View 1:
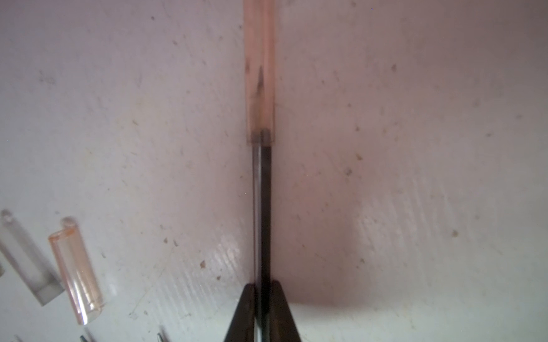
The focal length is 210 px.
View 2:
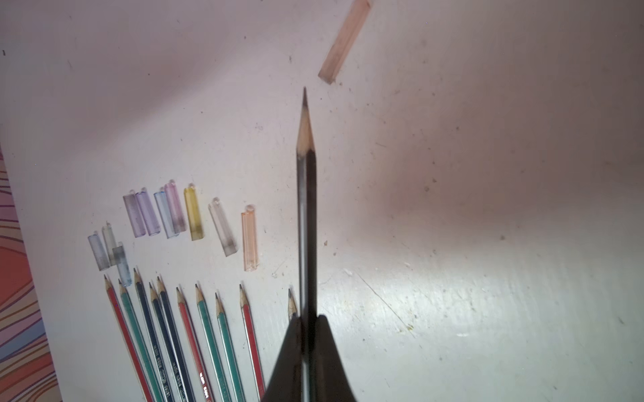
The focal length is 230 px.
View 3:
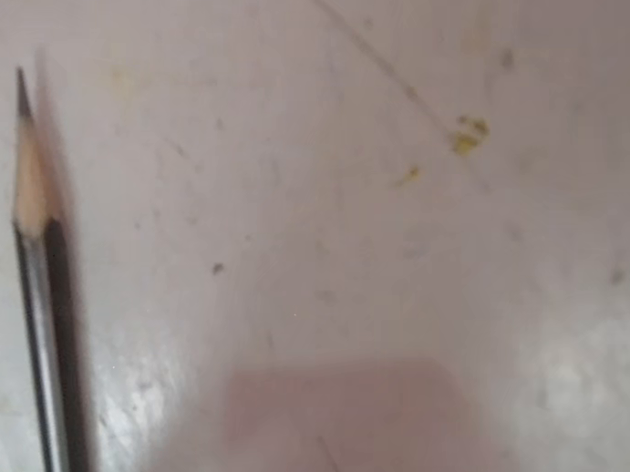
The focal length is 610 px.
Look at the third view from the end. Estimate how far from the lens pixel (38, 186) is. 9.8 centimetres.
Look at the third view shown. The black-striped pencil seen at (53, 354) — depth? 8.7 centimetres.
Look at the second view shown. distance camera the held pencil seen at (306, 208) 8.5 centimetres.
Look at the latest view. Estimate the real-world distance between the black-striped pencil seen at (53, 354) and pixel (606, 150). 7.6 centimetres.
